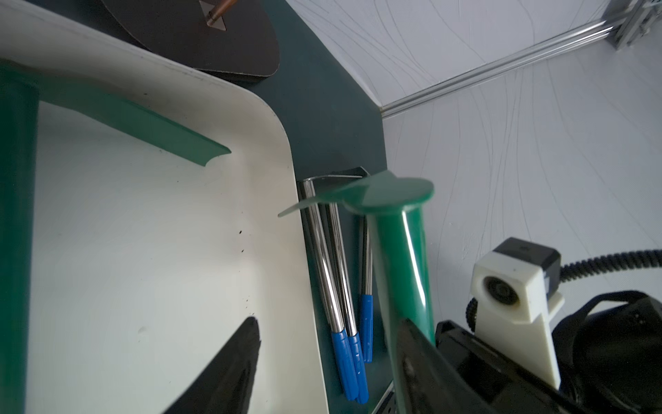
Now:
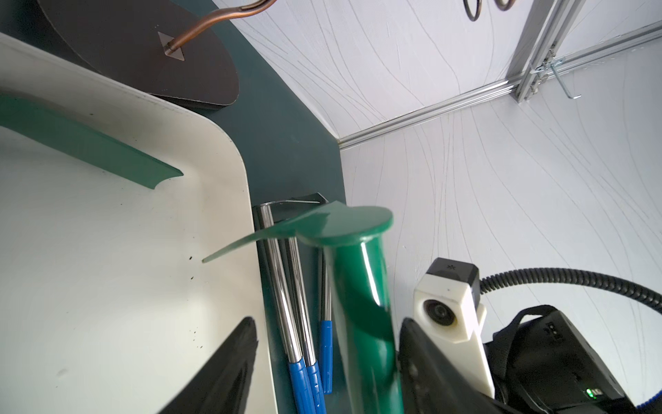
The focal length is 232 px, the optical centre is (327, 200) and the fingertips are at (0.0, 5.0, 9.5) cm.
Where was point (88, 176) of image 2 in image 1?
[147, 154]
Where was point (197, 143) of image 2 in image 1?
[242, 118]
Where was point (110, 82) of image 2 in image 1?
[158, 60]
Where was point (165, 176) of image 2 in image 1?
[214, 153]
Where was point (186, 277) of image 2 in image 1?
[236, 249]
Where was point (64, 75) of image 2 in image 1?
[117, 55]
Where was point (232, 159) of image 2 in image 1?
[276, 133]
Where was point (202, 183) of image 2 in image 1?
[249, 160]
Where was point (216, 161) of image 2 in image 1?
[262, 136]
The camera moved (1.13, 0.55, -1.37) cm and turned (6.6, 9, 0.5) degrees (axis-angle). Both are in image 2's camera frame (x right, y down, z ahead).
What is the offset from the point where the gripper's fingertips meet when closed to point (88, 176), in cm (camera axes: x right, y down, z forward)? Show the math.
In image 1: (147, 154)
Lens distortion: small
Corrected for the turn = (147, 154) rotated by (-6.6, -9, -0.5) degrees = (84, 178)
Disparity in x = 84 - 88 = -4 px, too small to triangulate
Depth ≈ 19.1 cm
Right of the camera = (x - centre x) * depth / focal length = (88 - 327) * 19.1 / 232 = -19.7 cm
Down from the camera = (y - centre y) * depth / focal length = (176 - 200) * 19.1 / 232 = -2.0 cm
From the fingertips = (right, down, depth) - fingertips = (-19.7, -2.0, 19.1) - (0.0, 5.0, 9.5) = (-19.7, -7.0, 9.6) cm
Would closing now pinch that exact spot? no
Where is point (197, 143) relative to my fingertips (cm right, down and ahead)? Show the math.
In image 1: (242, 118)
Lens distortion: small
Corrected for the turn = (242, 118) rotated by (-6.6, -9, -0.5) degrees = (201, 143)
Disparity in x = 201 - 197 = 4 px, too small to triangulate
Depth ≈ 24.0 cm
Right of the camera ≈ -13.5 cm
Down from the camera ≈ -5.5 cm
From the fingertips = (right, down, depth) - fingertips = (-13.5, -5.5, 24.0) - (0.0, 5.0, 9.5) = (-13.5, -10.5, 14.5) cm
Would closing now pinch that exact spot? no
